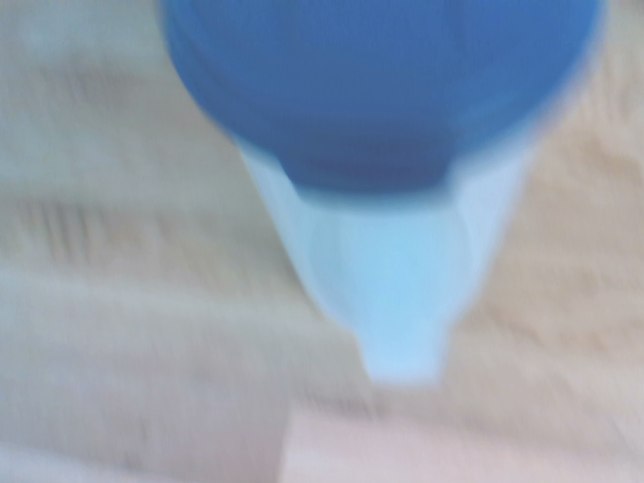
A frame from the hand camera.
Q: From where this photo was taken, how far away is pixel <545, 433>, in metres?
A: 0.315m.
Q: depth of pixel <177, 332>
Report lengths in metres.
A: 0.360m.
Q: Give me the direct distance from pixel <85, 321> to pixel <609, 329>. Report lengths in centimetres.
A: 29.8cm.
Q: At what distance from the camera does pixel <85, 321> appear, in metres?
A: 0.366m.
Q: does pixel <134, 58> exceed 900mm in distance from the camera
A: No.
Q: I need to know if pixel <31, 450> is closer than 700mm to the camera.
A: Yes.
